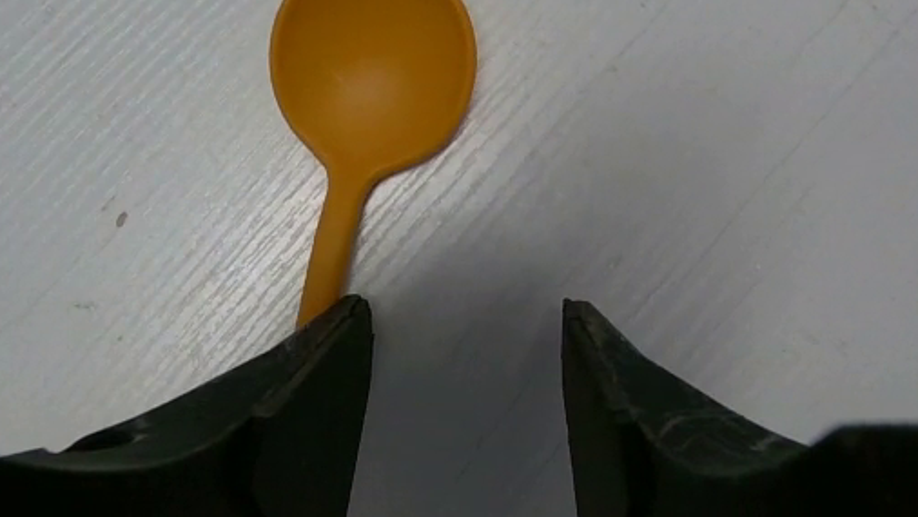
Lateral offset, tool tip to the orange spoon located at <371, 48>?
0.8 in left
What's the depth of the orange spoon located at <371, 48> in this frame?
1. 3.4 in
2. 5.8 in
2
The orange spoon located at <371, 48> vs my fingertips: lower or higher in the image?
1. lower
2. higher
2
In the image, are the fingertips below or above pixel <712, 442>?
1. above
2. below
1
